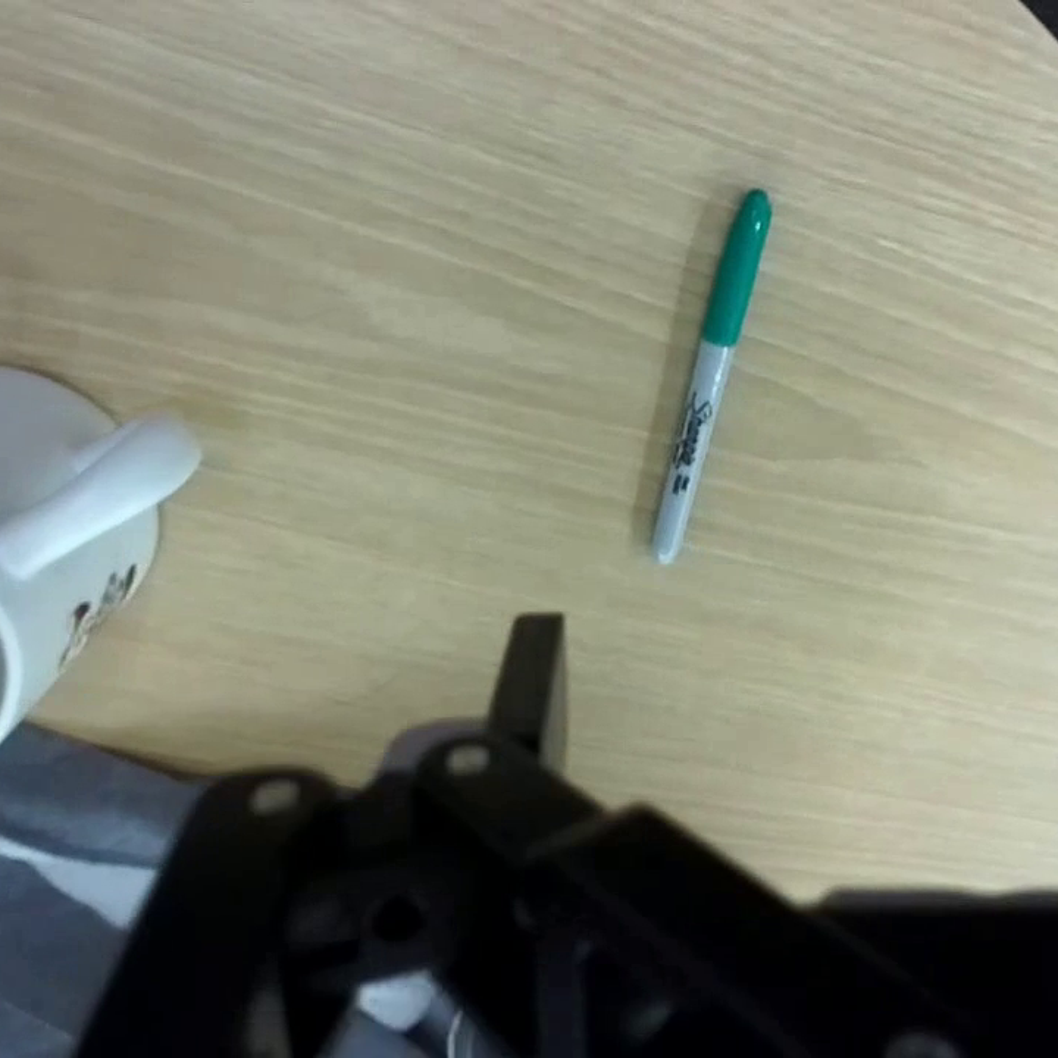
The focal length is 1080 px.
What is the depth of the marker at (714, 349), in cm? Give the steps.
Actual size ≈ 13.3 cm
Edge pixels: (658, 561), (758, 190)
Size in pixels = √((758 − 658)² + (561 − 190)²) = 384 px
Distance = focal length × actual size ÷ size in pixels = 1080 × 13.3 ÷ 384 = 37.4 cm
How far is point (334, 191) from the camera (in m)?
0.34
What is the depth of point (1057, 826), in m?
0.47
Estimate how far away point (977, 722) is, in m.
0.45
